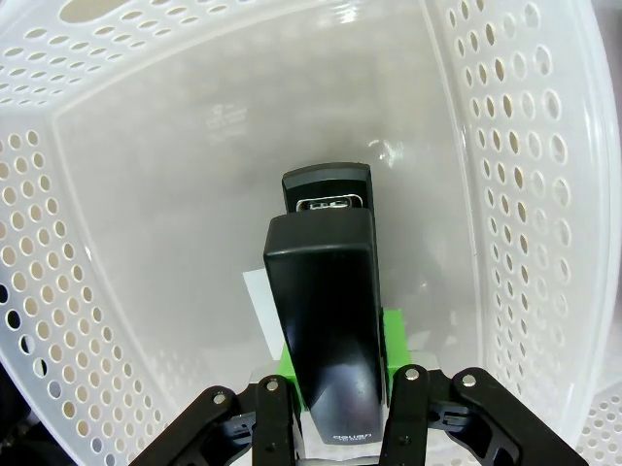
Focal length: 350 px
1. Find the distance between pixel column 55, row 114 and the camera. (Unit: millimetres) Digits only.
134
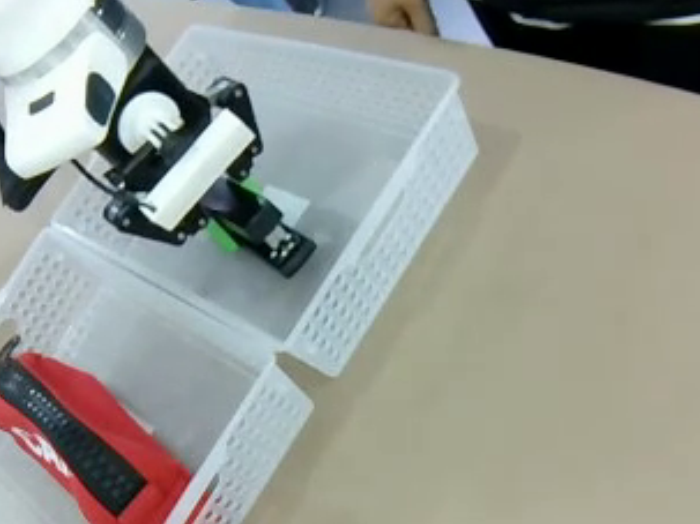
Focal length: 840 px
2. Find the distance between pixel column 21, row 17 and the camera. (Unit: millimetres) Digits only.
438
